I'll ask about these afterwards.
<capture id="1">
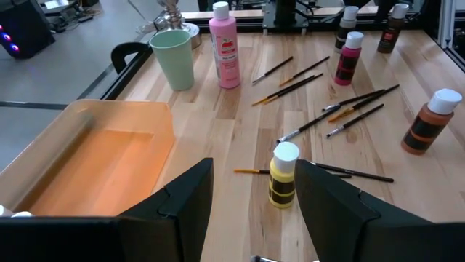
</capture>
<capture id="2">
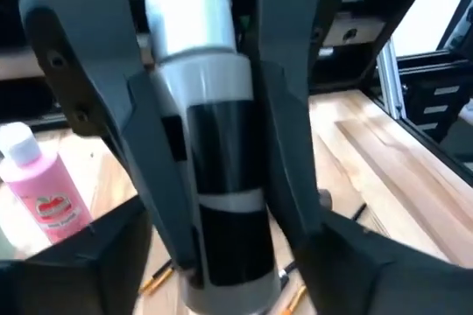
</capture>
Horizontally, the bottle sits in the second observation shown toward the left.
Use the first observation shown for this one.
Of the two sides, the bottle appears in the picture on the right.
